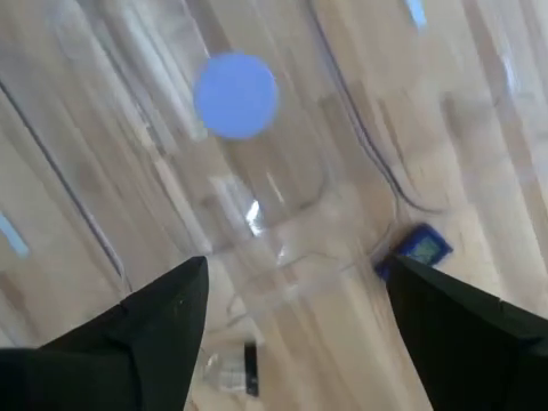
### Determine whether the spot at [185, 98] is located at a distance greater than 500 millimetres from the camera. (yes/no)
No.

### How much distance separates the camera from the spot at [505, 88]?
309 millimetres.

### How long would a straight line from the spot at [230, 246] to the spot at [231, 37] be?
168 millimetres.

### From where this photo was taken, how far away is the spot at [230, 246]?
317 millimetres.

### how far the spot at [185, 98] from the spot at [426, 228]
231 millimetres.

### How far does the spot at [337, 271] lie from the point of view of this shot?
331 millimetres.

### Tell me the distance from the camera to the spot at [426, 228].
323 millimetres.

